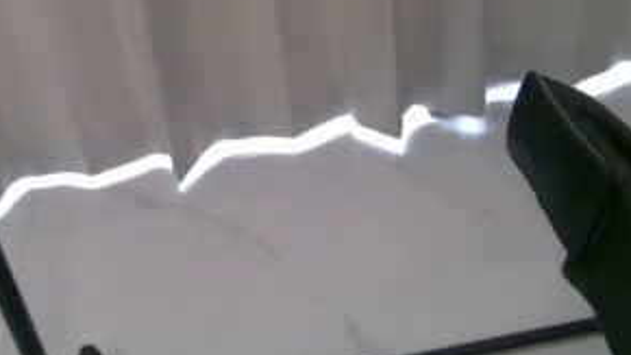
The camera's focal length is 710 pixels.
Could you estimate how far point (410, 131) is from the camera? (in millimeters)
1449 millimeters

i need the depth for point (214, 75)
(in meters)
1.352 meters

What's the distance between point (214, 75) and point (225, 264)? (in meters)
0.383 meters

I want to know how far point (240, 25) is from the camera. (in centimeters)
130.1 centimeters

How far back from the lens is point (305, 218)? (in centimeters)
126.8 centimeters

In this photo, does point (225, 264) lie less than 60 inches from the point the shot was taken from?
yes

